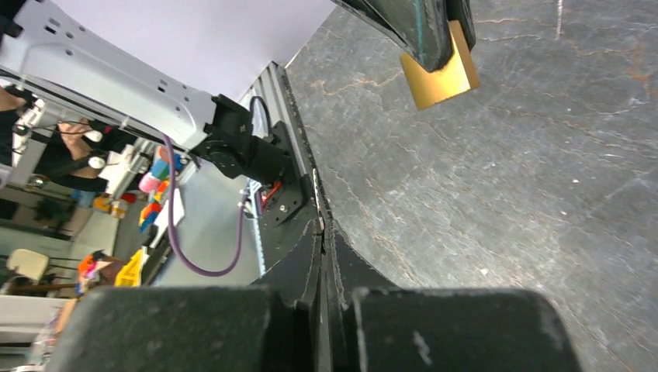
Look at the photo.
What distance separates the point at (325, 110) from the camera? Measure in mm.
=> 519 mm.
How much further away from here is the point at (275, 112) than the point at (600, 192)? Measure in mm.
=> 389 mm.
Find the difference in distance from the camera, the point at (567, 30) versus the point at (631, 62). Measure in mm.
=> 42 mm.
